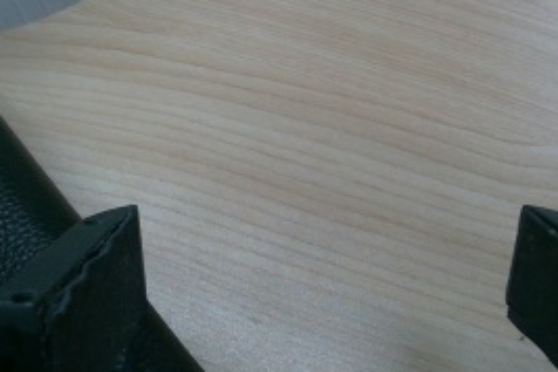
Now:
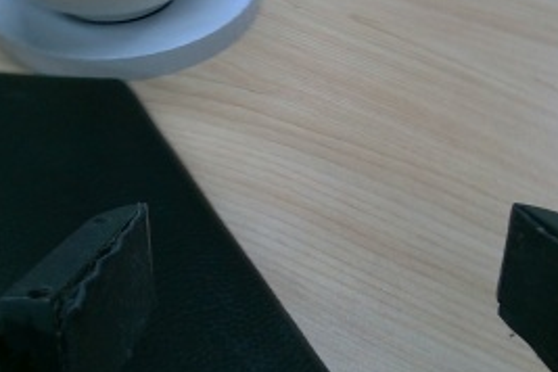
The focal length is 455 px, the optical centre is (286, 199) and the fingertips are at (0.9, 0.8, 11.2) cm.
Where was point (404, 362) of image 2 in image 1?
[346, 347]
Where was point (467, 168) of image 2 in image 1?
[410, 92]
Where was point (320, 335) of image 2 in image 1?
[233, 326]
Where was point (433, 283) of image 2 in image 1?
[378, 238]
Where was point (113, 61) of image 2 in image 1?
out of view
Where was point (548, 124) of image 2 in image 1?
[503, 31]
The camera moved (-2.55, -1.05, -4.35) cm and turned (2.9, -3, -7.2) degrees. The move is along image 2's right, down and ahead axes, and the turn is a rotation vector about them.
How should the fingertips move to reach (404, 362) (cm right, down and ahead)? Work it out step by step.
In image 1: (346, 347)
Lens distortion: small
Without the rotation = (346, 347) rotated by (-2.9, 3, 7.2) degrees = (351, 382)
Parallax in x = 351 - 404 = -53 px
Pixels from centre = 351 - 286 = 65 px
Depth = (focal length * move right - pixels from centre * move ahead) / parallax = (455 * (-2.55) - 65 * (-4.35)) / (-53) = (-1160.25 - (-282.75)) / (-53) = -877.5 / (-53) = 16.6 cm
Right of the camera = (x - centre x) * depth / focal length = (404 - 286) * 16.6 / 455 = 4.3 cm
Down from the camera = (y - centre y) * depth / focal length = (362 - 199) * 16.6 / 455 = 5.9 cm
From the fingertips = (right, down, depth) - fingertips = (4.3, 5.9, 16.6) - (0.9, 0.8, 11.2) = (3.4, 5.1, 5.4) cm
Would the fingertips close on that exact spot? no
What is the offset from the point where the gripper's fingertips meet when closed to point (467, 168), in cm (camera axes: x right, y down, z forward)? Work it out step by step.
In image 1: (410, 92)
Lens distortion: small
Without the rotation = (410, 92) rotated by (-2.9, 3, 7.2) degrees = (446, 132)
Parallax in y = 132 - 168 = -36 px
Pixels from centre = 132 - 199 = -67 px
Depth = (focal length * move down - pixels from centre * move ahead) / parallax = (455 * (-1.05) - (-67) * (-4.35)) / (-36) = (-477.75 - 291.45) / (-36) = -769.2 / (-36) = 21.4 cm
Right of the camera = (x - centre x) * depth / focal length = (467 - 286) * 21.4 / 455 = 8.5 cm
Down from the camera = (y - centre y) * depth / focal length = (168 - 199) * 21.4 / 455 = -1.5 cm
From the fingertips = (right, down, depth) - fingertips = (8.5, -1.5, 21.4) - (0.9, 0.8, 11.2) = (7.6, -2.3, 10.2) cm
Would the fingertips close on that exact spot? no
